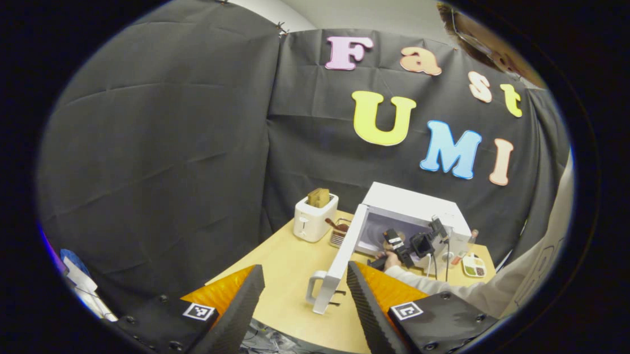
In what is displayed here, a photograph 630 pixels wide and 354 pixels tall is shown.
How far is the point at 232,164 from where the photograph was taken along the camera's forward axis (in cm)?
88.0

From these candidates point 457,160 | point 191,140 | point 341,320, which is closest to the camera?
point 341,320

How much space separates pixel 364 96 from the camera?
2.907 ft

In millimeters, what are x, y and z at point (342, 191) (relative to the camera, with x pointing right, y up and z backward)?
(166, -94, -1053)

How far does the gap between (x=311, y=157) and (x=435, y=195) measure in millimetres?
796

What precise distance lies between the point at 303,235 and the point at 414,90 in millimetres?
1046

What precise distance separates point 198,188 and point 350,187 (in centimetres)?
82.0

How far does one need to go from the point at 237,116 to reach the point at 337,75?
2.070ft

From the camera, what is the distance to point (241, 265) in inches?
21.53

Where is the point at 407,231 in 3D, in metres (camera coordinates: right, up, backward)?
(0.365, -0.235, -0.611)

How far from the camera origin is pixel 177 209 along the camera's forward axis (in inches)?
24.57

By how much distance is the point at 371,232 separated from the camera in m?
0.676

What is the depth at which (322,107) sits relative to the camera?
98.2 cm

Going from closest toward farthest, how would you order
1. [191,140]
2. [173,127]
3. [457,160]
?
1. [173,127]
2. [191,140]
3. [457,160]

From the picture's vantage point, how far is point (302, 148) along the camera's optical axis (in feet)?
3.524

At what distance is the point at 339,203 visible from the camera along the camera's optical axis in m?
1.072

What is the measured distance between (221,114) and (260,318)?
3.153ft

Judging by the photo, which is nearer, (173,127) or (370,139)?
(173,127)

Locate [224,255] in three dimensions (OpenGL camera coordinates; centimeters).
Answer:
(-54.5, -53.7, -89.8)

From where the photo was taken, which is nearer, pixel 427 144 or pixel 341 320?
pixel 341 320

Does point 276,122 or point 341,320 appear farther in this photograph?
point 276,122

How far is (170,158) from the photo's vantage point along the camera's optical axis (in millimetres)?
570

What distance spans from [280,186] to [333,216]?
18.86 inches
